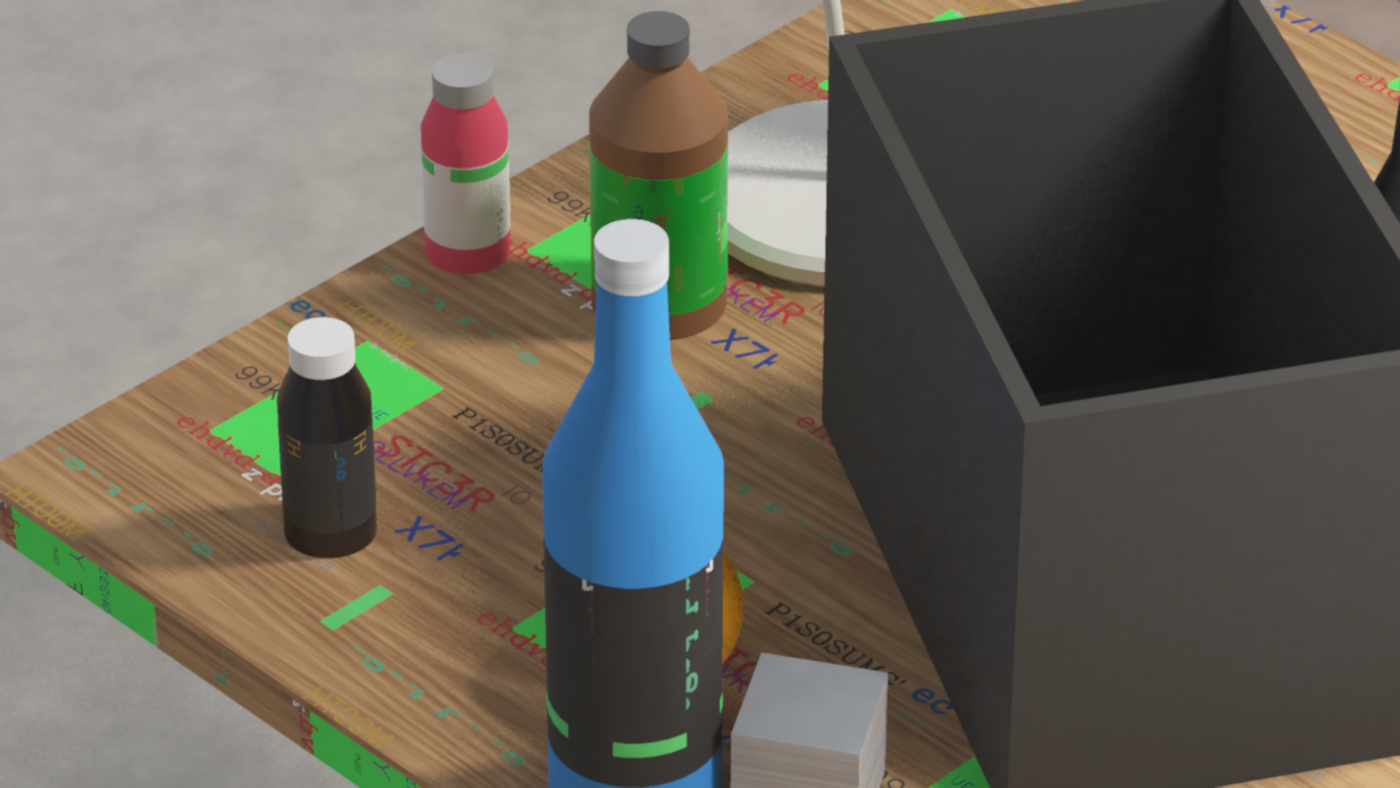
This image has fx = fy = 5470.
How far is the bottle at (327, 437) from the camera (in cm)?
250.2
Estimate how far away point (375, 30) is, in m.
4.252
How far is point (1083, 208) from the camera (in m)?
2.576
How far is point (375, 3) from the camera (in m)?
4.283
